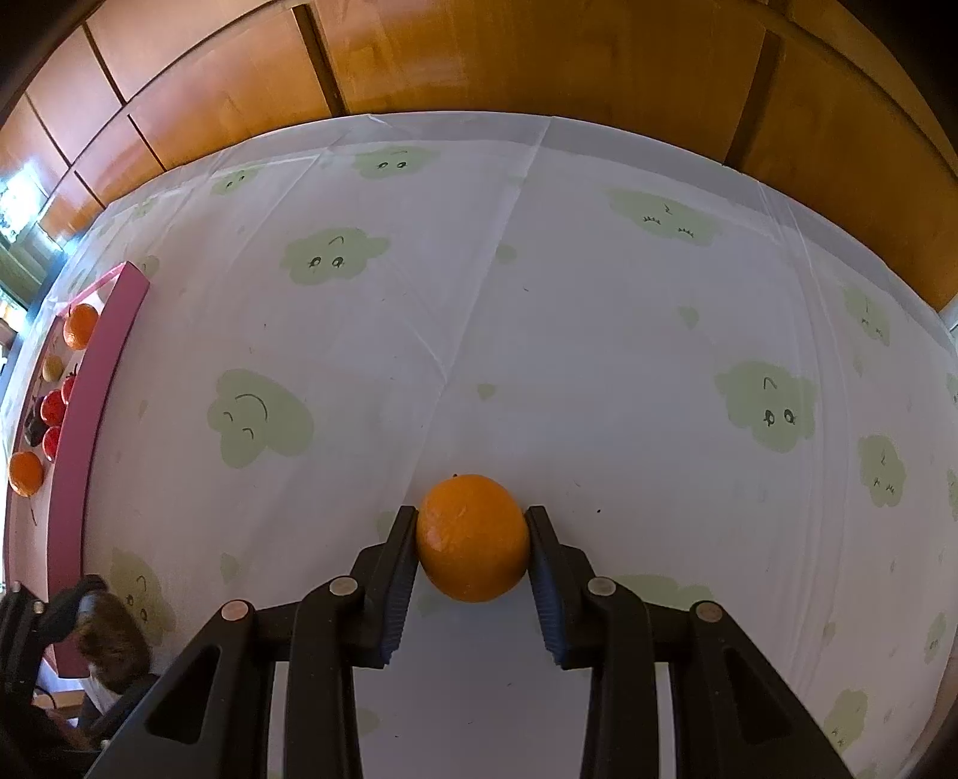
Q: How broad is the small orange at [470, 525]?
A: My estimate is 3.2 cm.
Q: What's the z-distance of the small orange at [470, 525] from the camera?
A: Close to 9.6 cm.
